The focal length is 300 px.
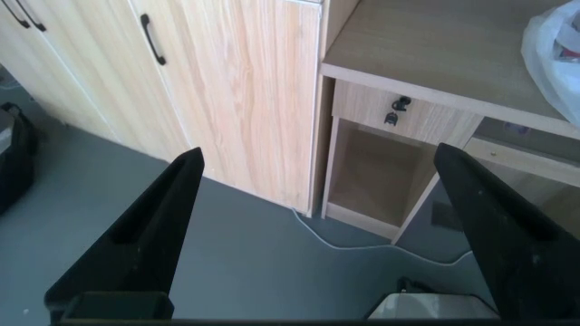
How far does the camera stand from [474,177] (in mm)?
107

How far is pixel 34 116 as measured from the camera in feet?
4.977

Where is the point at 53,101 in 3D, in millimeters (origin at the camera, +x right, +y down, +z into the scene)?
(-946, -287, 1179)

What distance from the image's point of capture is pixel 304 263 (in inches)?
42.19

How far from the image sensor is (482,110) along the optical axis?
1.772 feet

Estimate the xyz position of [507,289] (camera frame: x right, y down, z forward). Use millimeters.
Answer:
(65, 35, 89)

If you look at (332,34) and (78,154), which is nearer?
(332,34)

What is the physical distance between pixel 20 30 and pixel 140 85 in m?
0.416

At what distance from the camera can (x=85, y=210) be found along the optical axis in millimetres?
1201

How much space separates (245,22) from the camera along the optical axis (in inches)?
23.06

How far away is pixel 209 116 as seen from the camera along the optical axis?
0.861 m

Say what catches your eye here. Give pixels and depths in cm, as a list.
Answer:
- open shelf (372, 181): 111.9 cm
- cabinet door (245, 91): 72.9 cm

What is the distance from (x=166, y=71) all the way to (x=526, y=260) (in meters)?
0.855

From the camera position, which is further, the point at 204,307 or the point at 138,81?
the point at 204,307

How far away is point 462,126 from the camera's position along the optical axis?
0.599 meters

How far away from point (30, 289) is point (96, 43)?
86.2cm

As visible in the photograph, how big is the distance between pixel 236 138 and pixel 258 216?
405mm
